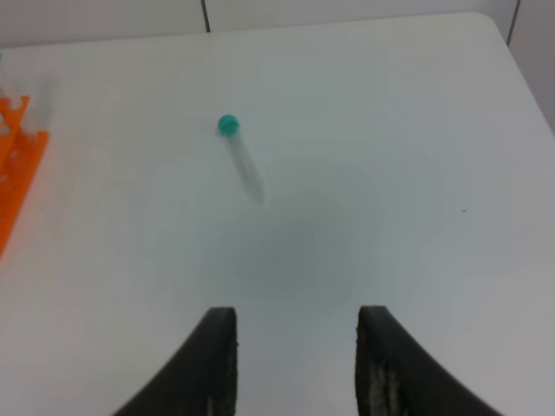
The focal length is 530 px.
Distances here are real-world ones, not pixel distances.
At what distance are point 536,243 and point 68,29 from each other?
59.7 centimetres

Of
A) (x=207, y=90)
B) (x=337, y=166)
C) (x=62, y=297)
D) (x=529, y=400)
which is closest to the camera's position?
(x=529, y=400)

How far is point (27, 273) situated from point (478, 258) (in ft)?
1.26

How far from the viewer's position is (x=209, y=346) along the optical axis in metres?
0.10

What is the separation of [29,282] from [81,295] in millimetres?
48

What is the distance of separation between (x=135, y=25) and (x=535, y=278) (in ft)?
1.80

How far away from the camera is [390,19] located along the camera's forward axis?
2.290 ft

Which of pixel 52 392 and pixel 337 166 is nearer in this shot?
pixel 52 392

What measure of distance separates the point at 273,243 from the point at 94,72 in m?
0.34

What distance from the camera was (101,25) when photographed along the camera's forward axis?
2.227 feet

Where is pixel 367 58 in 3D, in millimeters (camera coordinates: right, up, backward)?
(106, 182, -643)

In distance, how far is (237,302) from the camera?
0.43 meters

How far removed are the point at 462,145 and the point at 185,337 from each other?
493mm

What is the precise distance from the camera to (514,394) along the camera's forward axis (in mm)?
373

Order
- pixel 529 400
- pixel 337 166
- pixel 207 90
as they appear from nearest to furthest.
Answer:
pixel 529 400 < pixel 337 166 < pixel 207 90

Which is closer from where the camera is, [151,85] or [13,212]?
[13,212]

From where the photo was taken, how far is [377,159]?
0.53 m

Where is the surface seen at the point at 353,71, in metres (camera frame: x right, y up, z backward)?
(0.087, 0.163, -0.627)

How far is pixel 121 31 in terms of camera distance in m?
0.69

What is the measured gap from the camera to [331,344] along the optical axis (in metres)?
0.40

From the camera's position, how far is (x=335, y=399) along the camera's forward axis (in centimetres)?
37.5

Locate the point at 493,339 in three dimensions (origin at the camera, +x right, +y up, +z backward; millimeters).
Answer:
(161, -98, -401)
